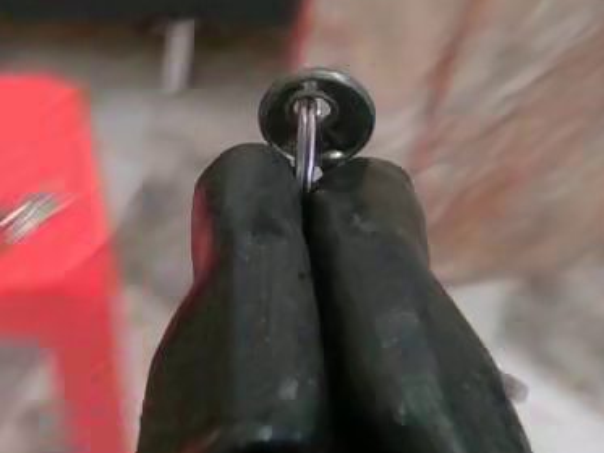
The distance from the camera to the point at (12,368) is 90.0 centimeters.
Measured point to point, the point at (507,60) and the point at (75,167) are 40.8 centimeters apart.
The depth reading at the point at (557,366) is 113.3 centimeters.
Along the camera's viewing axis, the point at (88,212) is 52.1 centimeters out.
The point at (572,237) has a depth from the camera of 88.3 centimeters.
